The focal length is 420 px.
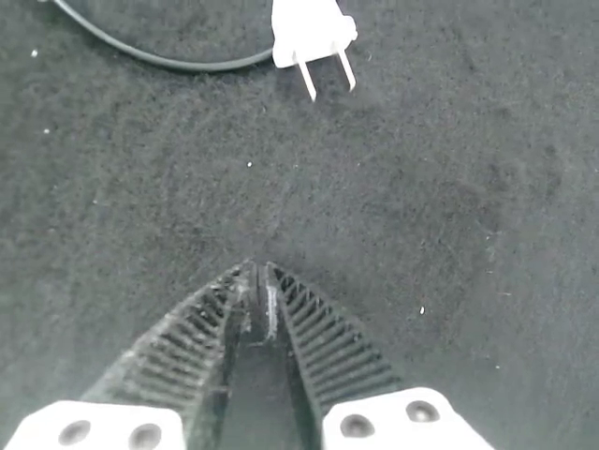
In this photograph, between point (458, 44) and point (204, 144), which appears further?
point (458, 44)

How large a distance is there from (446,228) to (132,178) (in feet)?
0.34

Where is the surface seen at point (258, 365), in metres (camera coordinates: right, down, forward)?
(-0.011, 0.045, 0.132)

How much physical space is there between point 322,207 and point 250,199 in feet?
0.08

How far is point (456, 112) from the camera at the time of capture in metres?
0.15

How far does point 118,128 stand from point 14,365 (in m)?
0.07

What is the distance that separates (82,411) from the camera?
75 millimetres

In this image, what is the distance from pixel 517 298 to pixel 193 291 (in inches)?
4.62

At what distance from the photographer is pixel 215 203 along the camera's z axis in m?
0.13

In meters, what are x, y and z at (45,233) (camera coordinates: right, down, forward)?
(-0.067, 0.004, 0.115)

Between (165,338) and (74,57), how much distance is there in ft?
0.26

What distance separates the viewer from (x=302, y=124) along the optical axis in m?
0.14

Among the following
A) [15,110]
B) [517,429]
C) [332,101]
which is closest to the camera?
[15,110]

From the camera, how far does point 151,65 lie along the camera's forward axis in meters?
0.12

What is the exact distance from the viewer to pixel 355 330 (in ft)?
0.33

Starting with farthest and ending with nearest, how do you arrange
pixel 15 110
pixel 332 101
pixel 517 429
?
pixel 517 429 > pixel 332 101 > pixel 15 110

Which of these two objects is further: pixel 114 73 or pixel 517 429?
pixel 517 429

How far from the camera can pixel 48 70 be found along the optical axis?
115 millimetres

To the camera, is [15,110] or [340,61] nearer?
[15,110]

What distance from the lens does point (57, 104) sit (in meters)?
0.12

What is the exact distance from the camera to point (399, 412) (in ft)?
0.25

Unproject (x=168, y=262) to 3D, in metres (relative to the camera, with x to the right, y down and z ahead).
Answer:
(-0.036, 0.013, 0.124)

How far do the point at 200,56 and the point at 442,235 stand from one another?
0.324 feet
